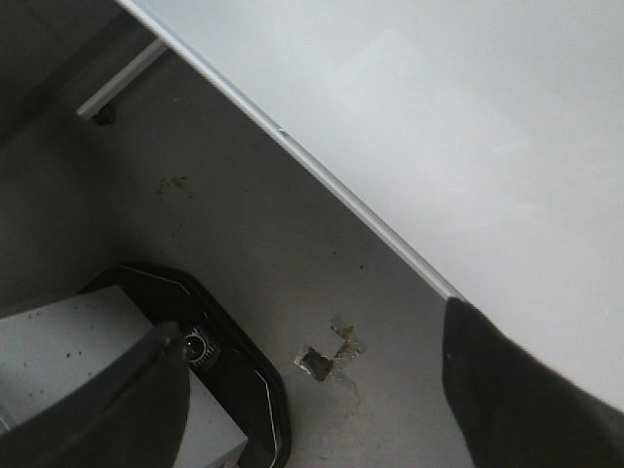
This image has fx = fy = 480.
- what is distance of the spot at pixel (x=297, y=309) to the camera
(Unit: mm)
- Approx. 1073 mm
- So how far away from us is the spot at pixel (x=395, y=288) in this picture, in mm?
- Approx. 1071 mm
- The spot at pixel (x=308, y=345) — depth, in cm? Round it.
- Approx. 105 cm
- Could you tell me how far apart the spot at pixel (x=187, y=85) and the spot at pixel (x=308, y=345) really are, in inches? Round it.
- Approx. 28 in
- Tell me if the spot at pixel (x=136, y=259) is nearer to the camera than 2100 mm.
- Yes
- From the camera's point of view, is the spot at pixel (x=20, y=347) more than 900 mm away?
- No
